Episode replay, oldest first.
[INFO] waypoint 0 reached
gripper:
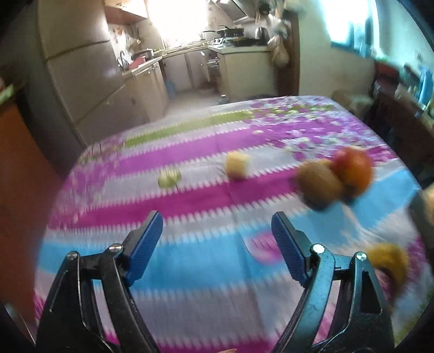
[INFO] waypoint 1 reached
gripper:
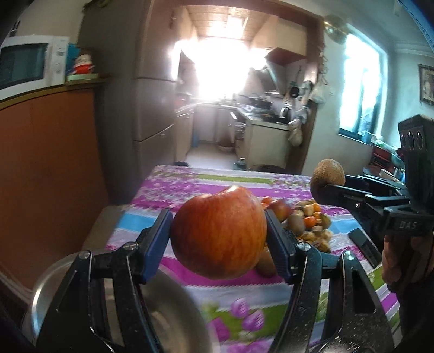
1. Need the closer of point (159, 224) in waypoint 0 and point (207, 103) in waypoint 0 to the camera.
point (159, 224) in waypoint 0
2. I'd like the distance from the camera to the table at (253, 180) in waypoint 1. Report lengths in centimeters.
58.6 centimeters
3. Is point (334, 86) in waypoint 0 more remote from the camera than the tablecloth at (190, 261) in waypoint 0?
yes
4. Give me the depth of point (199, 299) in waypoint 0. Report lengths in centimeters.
11.8 centimeters
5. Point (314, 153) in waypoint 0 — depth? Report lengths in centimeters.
22.0 centimeters
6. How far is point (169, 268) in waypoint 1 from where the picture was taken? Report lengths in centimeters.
25.3 centimeters
